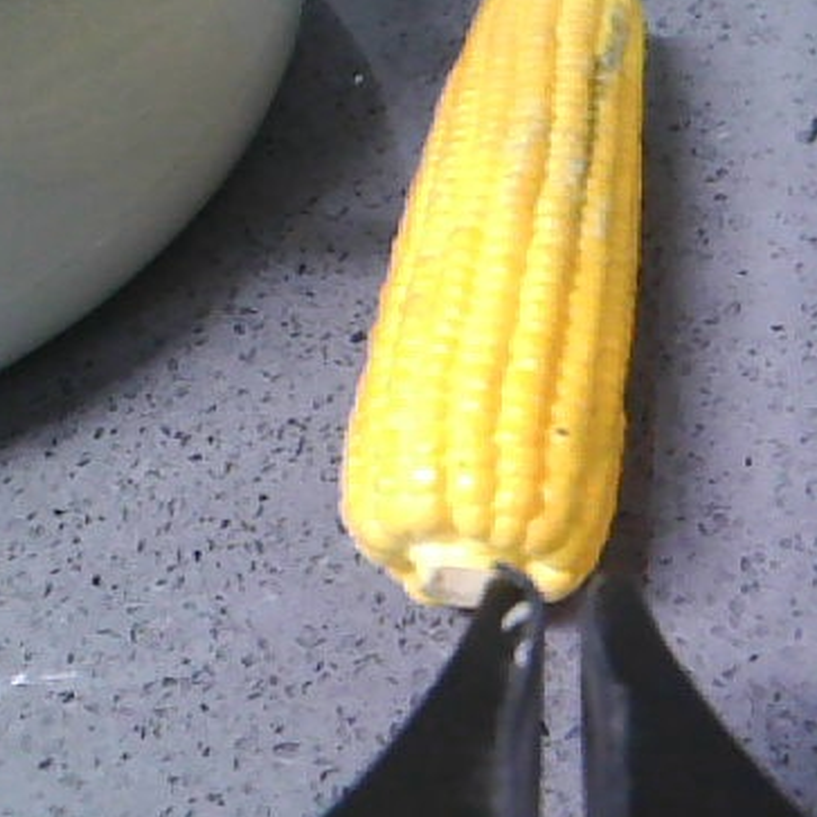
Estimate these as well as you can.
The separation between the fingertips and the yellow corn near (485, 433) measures 7cm.
